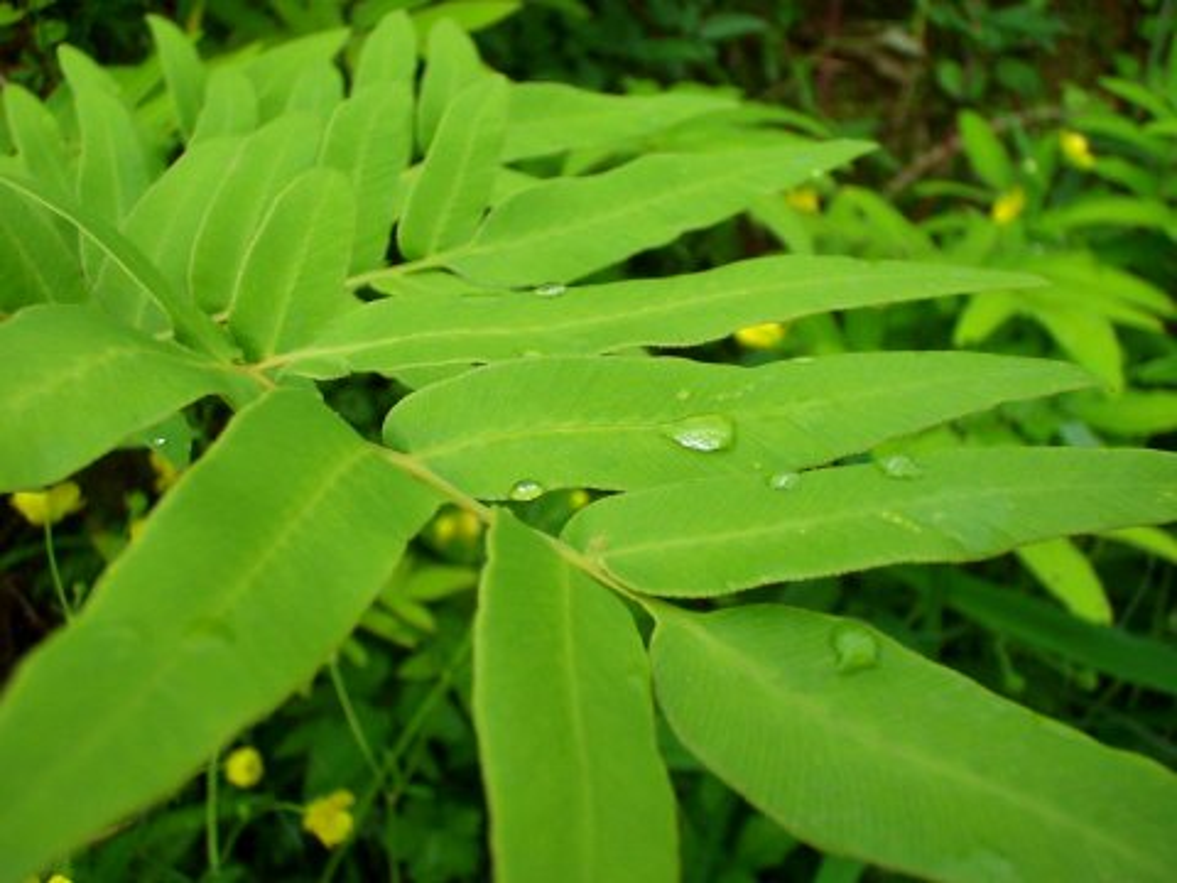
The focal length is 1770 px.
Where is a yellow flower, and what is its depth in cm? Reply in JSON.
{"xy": [47, 504], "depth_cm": 32.1}
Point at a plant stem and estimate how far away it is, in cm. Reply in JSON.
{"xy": [351, 717], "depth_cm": 33.9}
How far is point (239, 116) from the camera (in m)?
0.300
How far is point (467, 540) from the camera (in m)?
0.403
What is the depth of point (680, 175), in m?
0.274
